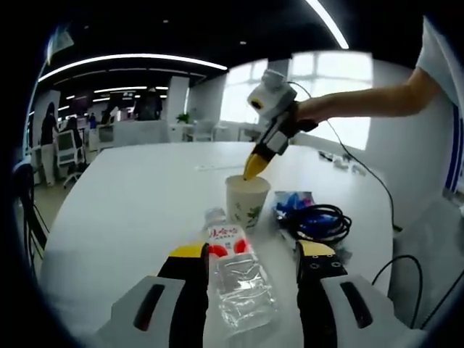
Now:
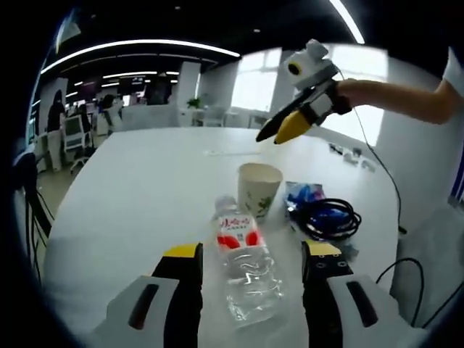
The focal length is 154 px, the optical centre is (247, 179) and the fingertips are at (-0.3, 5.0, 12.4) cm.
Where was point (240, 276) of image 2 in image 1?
[231, 283]
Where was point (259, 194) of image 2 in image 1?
[248, 205]
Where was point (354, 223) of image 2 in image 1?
[345, 226]
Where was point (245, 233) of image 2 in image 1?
[233, 241]
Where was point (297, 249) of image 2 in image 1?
[288, 256]
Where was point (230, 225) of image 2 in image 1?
[218, 235]
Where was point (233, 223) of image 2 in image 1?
[221, 233]
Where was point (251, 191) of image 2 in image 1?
[240, 202]
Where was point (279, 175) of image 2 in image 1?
[267, 185]
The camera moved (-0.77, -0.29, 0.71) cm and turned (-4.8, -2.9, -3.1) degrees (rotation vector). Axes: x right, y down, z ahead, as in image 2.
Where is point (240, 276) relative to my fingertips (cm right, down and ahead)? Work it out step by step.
In image 1: (231, 283)
Lens distortion: too large to triangulate
Depth ≈ 10.8 cm
Right of the camera ≈ -0.5 cm
Down from the camera ≈ 8.0 cm
Offset = (right, down, depth) - fingertips = (-0.5, 8.0, 10.8) - (-0.3, 5.0, 12.4) = (-0.2, 3.0, -1.6) cm
Between the fingers? no
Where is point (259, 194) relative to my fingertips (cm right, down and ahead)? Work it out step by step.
In image 1: (248, 205)
Lens distortion: small
Without the rotation = (248, 205) rotated by (4.8, 2.9, 3.1) degrees = (255, 192)
Shift in x = 255 - 259 = -4 px, too small to triangulate
Depth ≈ 21.7 cm
Right of the camera = (x - centre x) * depth / focal length = (259 - 247) * 21.7 / 154 = 1.7 cm
Down from the camera = (y - centre y) * depth / focal length = (194 - 179) * 21.7 / 154 = 2.1 cm
Offset = (right, down, depth) - fingertips = (1.7, 2.1, 21.7) - (-0.3, 5.0, 12.4) = (2.0, -2.9, 9.3) cm
Between the fingers? no
